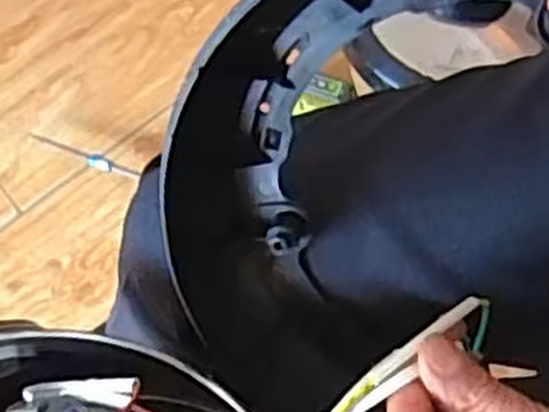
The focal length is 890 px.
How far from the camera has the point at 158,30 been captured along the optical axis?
45.42 inches

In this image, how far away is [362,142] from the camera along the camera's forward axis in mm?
446

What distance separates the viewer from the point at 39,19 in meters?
1.178

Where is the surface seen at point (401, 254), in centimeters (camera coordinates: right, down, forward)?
(6.3, 2.4, 43.5)

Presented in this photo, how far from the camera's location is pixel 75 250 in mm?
1036

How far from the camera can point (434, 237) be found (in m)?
0.434

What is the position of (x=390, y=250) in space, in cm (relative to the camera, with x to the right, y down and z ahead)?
(5.7, 2.2, 43.5)

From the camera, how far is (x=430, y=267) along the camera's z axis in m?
0.438

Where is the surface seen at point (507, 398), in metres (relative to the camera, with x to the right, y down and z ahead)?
(0.095, 0.078, 0.361)

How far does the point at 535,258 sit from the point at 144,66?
0.785 metres

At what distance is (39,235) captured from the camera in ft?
3.449

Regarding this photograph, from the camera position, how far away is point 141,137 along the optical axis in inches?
42.49

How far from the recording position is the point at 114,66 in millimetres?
1140
